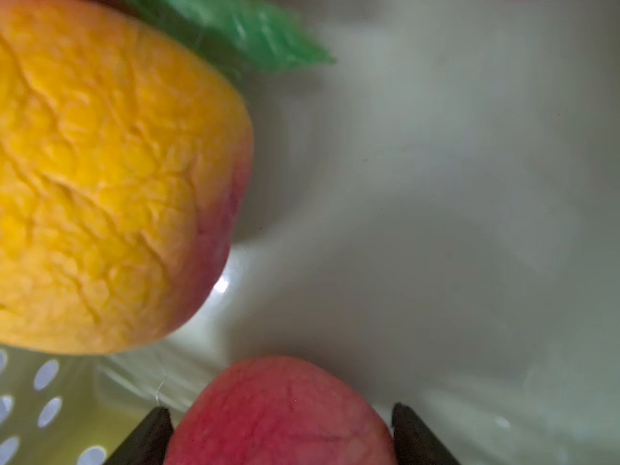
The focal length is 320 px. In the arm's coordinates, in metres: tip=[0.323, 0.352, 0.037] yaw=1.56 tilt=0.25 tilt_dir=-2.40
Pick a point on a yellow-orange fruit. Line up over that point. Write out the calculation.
Yellow-orange fruit: at (55, 173)
Going straight down, the gripper lands at: (292, 382)
Offset right in the picture ≈ -0.032 m
Offset up in the picture ≈ 0.070 m
Picture right, in the arm's axes = (cos(yaw), sin(yaw)) = (cos(1.56), sin(1.56)) = (0.011, 1.000)
Picture up, in the arm's axes = (-sin(yaw), cos(yaw)) = (-1.000, 0.011)
Move = offset right × picture right + offset up × picture up = -0.032 × (0.011, 1.000) + 0.070 × (-1.000, 0.011) = (-0.070, -0.031) m
New position = tip + move = (0.323, 0.352) + (-0.070, -0.031) = (0.253, 0.321) m
Distance to move = √((-0.070)² + (-0.031)²) = 0.077 m
Already lined up (within 0.02 m)? 0.077 ≥ 0.02, so no
